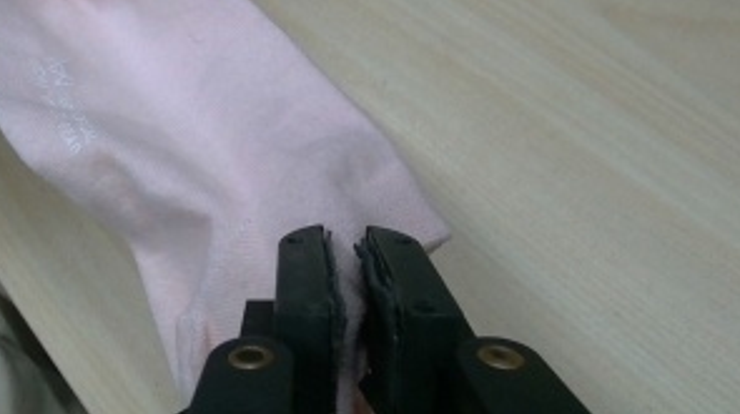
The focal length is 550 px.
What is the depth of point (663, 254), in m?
0.17
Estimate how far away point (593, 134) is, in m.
0.19
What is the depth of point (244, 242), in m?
0.10
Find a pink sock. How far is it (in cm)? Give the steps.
Position in the image: (164, 106)
Endpoints: (62, 189), (284, 35)
Size in pixels = √((284 − 62)² + (189 − 35)²) = 270 px
Physical size ≈ 6.2 cm
Distance from the camera = focal length × physical size ÷ size in pixels = 550 × 6.2 ÷ 270 = 12.6 cm
